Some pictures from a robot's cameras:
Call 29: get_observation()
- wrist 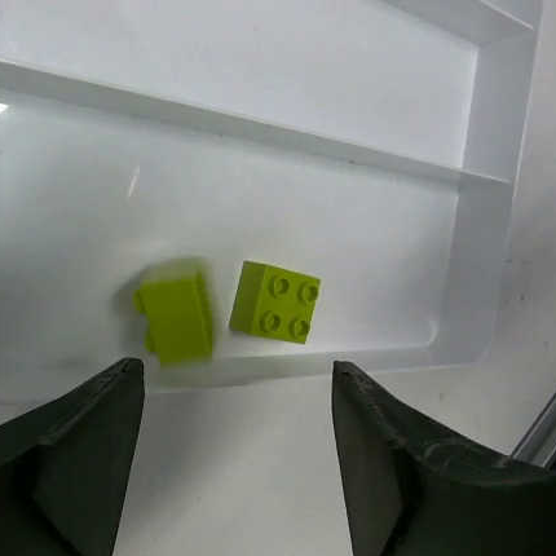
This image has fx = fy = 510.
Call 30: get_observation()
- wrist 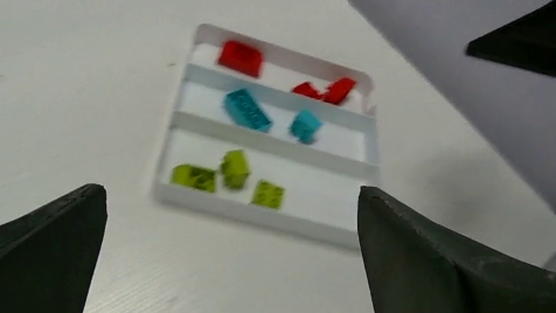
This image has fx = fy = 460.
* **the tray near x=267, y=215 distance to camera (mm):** 491
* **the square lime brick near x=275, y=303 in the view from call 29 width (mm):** 36
